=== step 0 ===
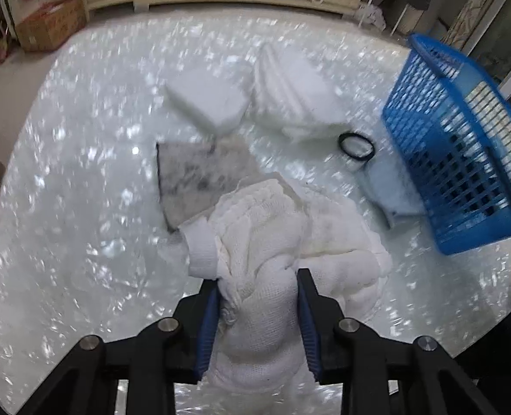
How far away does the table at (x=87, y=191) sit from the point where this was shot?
22.6 centimetres.

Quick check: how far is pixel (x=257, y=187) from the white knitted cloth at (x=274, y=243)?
3.4 centimetres.

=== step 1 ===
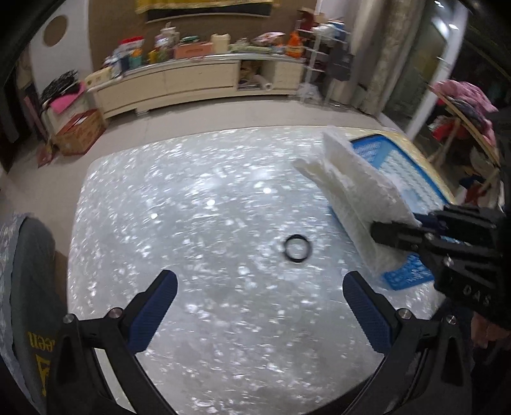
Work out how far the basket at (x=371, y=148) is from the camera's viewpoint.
30.6 centimetres.

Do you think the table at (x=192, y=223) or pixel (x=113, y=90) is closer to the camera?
The table at (x=192, y=223).

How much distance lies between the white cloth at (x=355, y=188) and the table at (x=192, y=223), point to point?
25.8 centimetres.

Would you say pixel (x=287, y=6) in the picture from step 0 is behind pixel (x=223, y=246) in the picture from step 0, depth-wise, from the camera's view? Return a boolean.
True

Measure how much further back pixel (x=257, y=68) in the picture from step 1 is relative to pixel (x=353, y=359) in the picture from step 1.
126.0 centimetres.

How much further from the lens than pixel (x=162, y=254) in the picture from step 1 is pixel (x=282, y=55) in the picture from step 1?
94.6 centimetres.

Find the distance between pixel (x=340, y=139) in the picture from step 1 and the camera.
14.7 centimetres.

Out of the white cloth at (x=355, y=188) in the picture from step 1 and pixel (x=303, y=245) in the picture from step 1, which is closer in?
The white cloth at (x=355, y=188) in the picture from step 1.

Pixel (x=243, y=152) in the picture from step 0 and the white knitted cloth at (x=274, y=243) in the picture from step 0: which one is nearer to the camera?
The white knitted cloth at (x=274, y=243) in the picture from step 0.

